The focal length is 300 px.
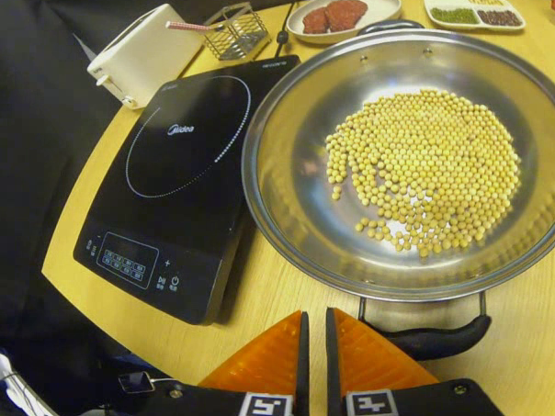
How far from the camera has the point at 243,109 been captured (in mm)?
317

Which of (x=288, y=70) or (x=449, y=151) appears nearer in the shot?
(x=449, y=151)

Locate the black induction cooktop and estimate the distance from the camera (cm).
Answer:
(175,174), 31.8 cm

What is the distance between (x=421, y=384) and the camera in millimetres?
73

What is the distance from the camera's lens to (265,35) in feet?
1.438

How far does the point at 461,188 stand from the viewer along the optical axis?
20.9 cm

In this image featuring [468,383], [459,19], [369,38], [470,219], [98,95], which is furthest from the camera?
[98,95]

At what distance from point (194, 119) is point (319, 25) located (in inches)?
10.95

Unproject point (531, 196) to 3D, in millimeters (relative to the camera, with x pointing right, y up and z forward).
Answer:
(198, 7, 169)

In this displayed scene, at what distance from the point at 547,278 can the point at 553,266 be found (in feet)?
0.043

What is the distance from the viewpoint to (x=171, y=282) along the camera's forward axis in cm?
26.2

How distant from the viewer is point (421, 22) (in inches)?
13.46

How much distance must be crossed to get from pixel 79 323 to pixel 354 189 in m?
0.929

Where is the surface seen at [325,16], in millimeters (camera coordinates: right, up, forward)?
(71, 364, 394)

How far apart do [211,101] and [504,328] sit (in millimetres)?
415

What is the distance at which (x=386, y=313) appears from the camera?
21.2 centimetres

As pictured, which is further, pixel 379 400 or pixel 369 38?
pixel 369 38

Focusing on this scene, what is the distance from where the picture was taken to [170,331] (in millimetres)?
289

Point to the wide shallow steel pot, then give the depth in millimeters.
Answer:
(413, 161), 237 millimeters
